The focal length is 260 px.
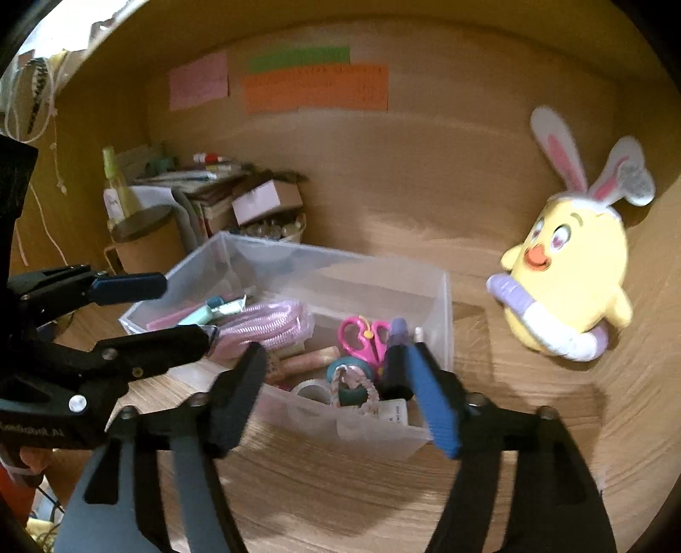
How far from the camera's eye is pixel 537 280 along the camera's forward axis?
0.199m

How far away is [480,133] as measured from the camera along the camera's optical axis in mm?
243

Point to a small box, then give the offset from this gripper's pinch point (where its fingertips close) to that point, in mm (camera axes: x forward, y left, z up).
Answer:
(264, 200), offset (185, 91, 141)

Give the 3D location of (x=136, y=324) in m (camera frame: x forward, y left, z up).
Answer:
(0.182, 0.176, -0.036)

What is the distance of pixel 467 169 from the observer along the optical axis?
27.5cm

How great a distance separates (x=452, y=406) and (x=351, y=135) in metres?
0.325

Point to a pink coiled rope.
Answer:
[268, 323]

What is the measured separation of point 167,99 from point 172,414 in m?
0.533

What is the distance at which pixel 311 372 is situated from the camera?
0.748 feet

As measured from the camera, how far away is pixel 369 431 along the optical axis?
0.136m

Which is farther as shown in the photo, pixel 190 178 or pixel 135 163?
pixel 135 163

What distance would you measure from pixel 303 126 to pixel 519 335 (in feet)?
1.211

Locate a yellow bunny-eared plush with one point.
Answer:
(565, 272)

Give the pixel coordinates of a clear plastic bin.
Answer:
[443, 306]

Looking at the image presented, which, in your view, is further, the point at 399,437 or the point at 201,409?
the point at 399,437

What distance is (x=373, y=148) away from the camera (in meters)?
0.302

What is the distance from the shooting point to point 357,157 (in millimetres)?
316

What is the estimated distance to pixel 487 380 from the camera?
21.6cm

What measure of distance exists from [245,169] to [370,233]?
21.0 cm

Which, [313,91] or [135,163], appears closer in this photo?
[313,91]

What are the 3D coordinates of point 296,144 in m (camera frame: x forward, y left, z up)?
(0.329, 0.053, 0.193)

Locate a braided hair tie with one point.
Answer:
[355,390]
